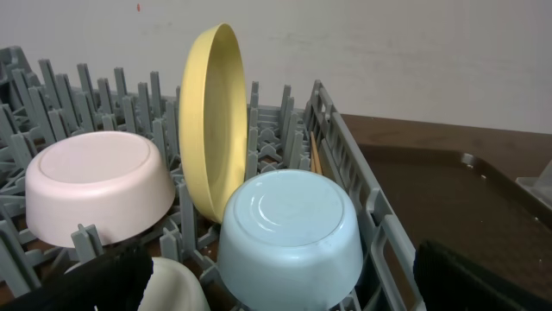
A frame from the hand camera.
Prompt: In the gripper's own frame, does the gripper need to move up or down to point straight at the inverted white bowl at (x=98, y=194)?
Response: Down.

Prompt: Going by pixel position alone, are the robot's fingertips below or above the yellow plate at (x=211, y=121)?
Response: Below.

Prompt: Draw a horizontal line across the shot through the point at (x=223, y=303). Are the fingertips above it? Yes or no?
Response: Yes.

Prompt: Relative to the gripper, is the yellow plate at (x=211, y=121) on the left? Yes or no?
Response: Yes.

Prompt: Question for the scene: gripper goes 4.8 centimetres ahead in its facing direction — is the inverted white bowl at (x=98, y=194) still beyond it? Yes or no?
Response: Yes.

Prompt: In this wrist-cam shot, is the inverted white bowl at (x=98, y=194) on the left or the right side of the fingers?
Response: Left.

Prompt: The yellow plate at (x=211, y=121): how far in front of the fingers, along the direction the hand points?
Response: 21 centimetres.

